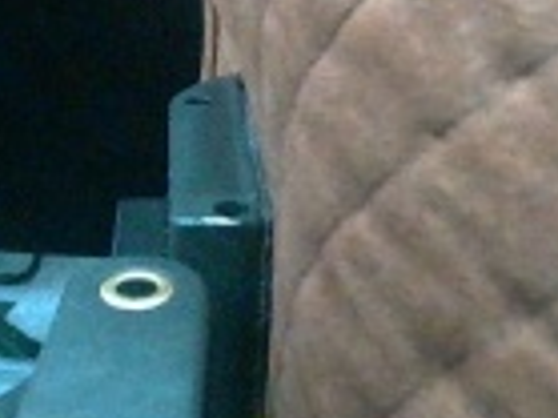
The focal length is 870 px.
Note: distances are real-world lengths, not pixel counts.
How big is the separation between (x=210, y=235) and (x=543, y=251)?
4.1 centimetres

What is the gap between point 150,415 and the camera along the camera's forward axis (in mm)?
70

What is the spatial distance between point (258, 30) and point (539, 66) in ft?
0.098

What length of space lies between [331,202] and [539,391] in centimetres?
2.1

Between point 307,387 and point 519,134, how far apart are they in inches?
1.07

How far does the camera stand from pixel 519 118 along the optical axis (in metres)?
0.059

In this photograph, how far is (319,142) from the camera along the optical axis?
71mm

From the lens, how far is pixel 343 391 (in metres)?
0.069

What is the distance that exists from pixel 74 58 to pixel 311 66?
55.16 inches

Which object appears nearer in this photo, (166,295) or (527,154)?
(527,154)

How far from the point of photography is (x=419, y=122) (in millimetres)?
64

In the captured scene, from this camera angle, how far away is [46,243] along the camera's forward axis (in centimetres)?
164.4

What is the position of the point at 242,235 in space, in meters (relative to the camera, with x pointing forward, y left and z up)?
(0.092, 0.004, -0.003)

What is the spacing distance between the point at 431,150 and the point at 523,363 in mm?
15

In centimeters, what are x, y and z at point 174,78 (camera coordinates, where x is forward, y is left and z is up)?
(141.0, 17.3, 21.5)

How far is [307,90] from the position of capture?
7.3 centimetres

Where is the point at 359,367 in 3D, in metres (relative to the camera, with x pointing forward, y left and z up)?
(0.068, -0.006, -0.012)

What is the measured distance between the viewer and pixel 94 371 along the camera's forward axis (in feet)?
0.239

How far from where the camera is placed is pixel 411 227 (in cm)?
6.4
